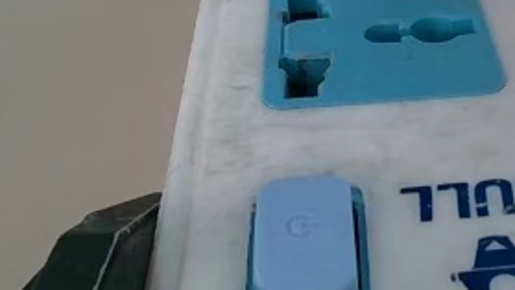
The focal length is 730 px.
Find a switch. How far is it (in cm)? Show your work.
Position in the image: (303, 276)
Edges: (253, 250), (355, 250)
Size in pixels = 355 - 253 = 102 px
Actual size: about 1.0 cm
Distance = focal length * actual size / size in pixels = 730 * 1.0 / 102 = 7.2 cm
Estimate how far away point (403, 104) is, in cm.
9.3
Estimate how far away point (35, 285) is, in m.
0.070
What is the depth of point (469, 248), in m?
0.076
